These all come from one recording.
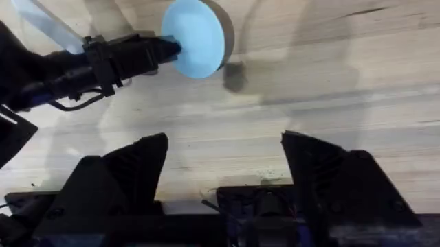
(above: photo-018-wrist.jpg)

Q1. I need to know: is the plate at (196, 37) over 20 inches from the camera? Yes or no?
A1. No.

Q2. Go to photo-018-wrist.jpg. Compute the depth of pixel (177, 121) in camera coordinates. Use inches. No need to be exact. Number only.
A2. 18

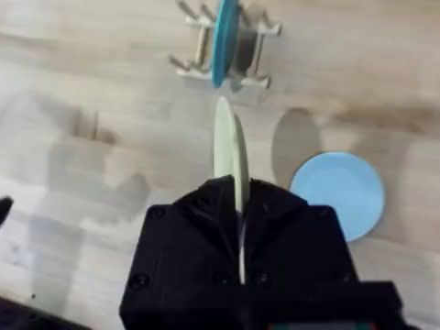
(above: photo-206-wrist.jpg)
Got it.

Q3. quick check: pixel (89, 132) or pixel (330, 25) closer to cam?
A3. pixel (330, 25)

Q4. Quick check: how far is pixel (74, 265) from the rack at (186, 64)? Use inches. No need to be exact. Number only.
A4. 14

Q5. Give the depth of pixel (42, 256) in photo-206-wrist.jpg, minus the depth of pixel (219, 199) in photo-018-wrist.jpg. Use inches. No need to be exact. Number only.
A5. 3

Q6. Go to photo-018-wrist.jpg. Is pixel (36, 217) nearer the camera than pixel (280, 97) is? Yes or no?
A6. No.

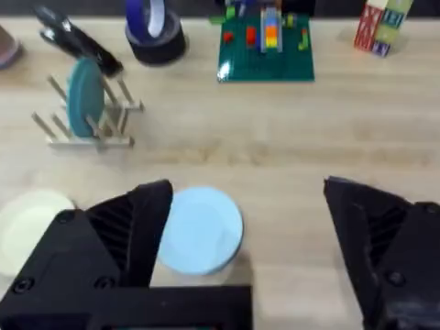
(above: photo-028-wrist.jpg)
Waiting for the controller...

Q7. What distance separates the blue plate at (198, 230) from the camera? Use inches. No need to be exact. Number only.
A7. 17

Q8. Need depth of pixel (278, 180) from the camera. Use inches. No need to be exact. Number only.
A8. 18

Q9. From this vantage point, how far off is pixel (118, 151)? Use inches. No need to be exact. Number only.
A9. 20

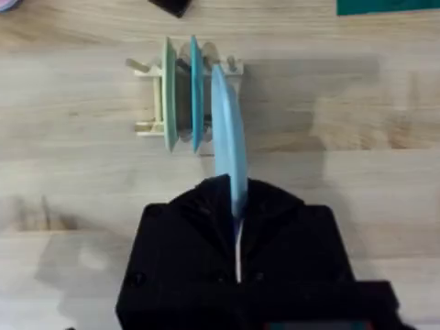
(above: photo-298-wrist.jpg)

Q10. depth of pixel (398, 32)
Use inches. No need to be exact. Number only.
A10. 15

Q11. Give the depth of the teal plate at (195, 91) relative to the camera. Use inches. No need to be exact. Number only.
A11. 11

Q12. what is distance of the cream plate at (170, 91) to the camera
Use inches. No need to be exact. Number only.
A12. 12

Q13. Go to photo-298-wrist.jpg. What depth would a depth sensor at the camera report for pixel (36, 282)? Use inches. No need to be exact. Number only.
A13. 18

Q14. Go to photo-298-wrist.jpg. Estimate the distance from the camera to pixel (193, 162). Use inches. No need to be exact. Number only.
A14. 16

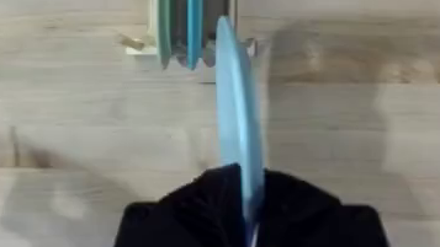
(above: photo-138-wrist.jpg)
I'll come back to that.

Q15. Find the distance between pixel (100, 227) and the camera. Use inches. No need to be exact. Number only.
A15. 19

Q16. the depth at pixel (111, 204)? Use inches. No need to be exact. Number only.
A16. 19

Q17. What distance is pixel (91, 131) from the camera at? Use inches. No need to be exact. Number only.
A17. 19

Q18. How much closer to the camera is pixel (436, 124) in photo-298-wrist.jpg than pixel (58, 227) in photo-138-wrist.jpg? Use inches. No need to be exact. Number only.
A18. 4

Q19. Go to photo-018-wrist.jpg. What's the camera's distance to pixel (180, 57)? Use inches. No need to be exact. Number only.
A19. 15

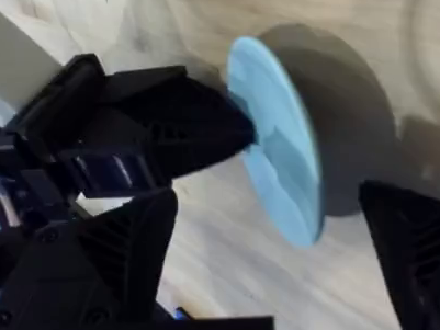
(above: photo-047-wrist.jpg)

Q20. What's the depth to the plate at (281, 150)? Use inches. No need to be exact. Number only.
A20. 8

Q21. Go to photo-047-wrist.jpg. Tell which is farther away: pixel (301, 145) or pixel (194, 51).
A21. pixel (194, 51)

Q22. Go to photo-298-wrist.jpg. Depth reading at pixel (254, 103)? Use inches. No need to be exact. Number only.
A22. 16

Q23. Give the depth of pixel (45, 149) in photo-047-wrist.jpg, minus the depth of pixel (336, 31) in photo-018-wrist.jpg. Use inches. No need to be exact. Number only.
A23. -5

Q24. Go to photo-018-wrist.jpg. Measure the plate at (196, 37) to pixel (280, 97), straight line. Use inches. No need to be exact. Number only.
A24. 6

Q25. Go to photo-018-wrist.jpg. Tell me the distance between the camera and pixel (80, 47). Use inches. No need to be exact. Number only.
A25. 12

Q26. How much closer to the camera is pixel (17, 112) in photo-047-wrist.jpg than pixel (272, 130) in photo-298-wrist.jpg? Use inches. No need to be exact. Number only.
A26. 7

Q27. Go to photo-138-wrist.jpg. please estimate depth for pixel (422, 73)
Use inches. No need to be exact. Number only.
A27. 17

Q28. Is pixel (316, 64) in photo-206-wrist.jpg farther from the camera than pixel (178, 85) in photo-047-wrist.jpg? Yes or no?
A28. Yes.

